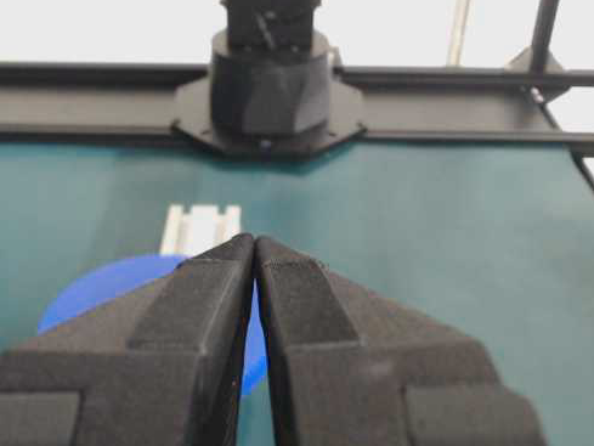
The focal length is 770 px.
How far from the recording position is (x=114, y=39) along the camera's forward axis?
1267 millimetres

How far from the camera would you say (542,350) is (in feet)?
1.808

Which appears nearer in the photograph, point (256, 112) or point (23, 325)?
point (23, 325)

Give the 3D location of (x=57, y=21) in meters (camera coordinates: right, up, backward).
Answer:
(-0.389, 0.328, -1.242)

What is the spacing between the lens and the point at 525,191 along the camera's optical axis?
74.0cm

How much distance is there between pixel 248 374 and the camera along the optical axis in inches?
18.10

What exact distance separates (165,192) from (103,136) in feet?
0.410

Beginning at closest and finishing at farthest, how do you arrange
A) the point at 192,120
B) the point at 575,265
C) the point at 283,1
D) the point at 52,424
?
the point at 52,424
the point at 575,265
the point at 283,1
the point at 192,120

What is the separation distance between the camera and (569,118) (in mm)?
1049

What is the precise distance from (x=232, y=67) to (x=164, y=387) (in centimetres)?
68.9

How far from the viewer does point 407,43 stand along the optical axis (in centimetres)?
133.9

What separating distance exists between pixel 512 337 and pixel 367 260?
0.434 ft

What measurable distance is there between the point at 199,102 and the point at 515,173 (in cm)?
34.4

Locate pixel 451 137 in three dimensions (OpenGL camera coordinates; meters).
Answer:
(0.163, 0.090, -0.819)

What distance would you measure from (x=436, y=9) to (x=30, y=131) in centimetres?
77.4

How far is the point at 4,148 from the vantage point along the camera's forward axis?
2.544ft

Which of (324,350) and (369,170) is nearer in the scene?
(324,350)

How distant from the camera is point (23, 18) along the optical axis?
1236 mm

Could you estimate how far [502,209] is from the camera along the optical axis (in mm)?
710

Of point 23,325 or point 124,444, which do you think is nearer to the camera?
point 124,444

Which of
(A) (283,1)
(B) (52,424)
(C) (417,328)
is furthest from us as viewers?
(A) (283,1)

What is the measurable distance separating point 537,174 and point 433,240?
6.76 inches

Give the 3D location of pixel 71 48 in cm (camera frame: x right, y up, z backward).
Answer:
(-37.5, 29.0, -127.0)
